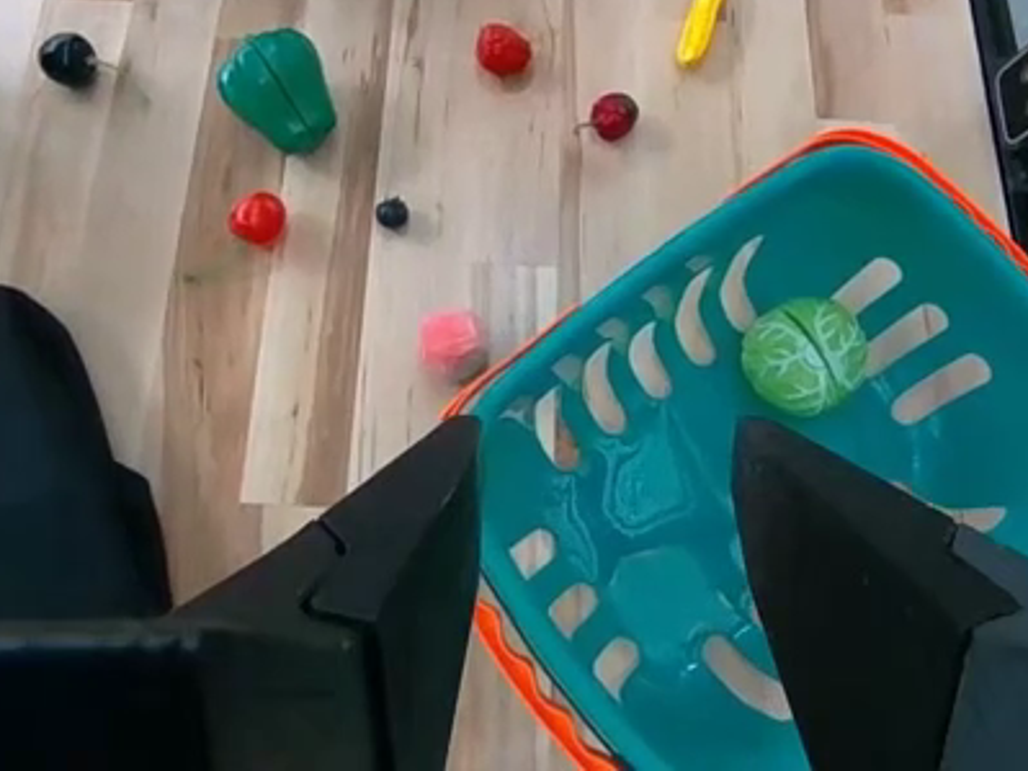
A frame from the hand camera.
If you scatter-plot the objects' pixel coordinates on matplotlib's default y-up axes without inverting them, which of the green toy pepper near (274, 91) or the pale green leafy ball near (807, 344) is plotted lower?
The green toy pepper

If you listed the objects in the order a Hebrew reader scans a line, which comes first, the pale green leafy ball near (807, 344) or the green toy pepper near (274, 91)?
The pale green leafy ball

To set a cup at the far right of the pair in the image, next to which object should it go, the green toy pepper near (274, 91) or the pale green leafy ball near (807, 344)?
The pale green leafy ball

